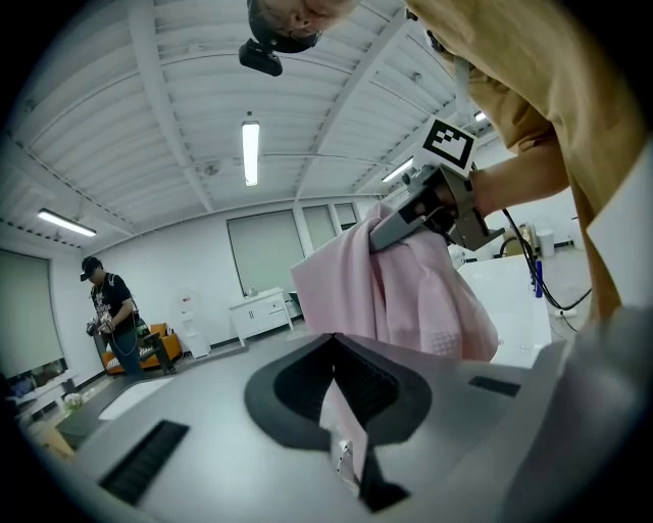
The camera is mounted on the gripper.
Q1. I want to know how far the surface at (408,159) is from the camera.
A1. 8.8 ft

Q2. Report the point-to-point distance between the surface at (379,157) and the surface at (221,181).
A2. 10.3 ft

Q3. What depth does the camera see the surface at (280,232) at?
A3. 11.4 ft

Q4. Depth to the surface at (194,196), please.
A4. 7.3 ft

Q5. Estimate the distance that separates the surface at (280,232) and the surface at (194,196).
A5. 6.4 ft

Q6. Measured from the camera, is the surface at (250,306) farther than the surface at (241,289)?
A6. no

Q7. Estimate the true distance between the surface at (408,159) and the surface at (241,289).
A7. 14.5 ft

Q8. Compared with the surface at (379,157), is the surface at (221,181) farther from the camera?
A8. no

